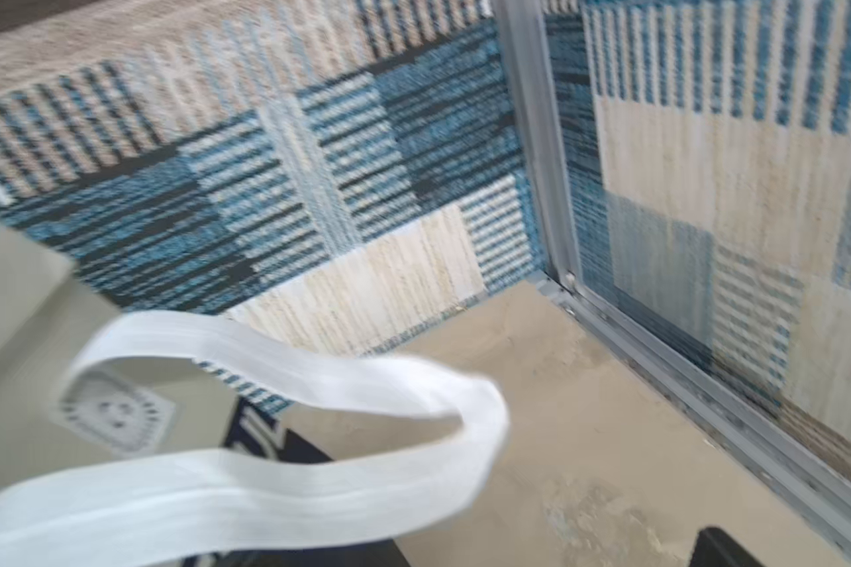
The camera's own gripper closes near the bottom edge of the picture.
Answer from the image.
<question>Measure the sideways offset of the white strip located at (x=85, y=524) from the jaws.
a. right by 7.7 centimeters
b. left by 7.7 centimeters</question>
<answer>b</answer>
